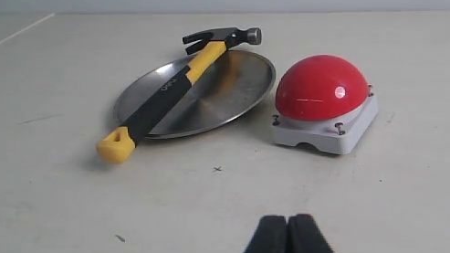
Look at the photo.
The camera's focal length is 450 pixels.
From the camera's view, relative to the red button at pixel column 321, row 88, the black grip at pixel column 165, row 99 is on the left.
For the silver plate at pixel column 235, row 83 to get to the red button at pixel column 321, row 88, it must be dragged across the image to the right.
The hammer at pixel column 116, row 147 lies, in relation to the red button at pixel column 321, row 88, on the left side of it in the image.
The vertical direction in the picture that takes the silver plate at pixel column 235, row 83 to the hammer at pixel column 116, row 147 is down.
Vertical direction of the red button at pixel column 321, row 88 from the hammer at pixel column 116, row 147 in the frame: up
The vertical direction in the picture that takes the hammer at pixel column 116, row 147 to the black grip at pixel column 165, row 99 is up.
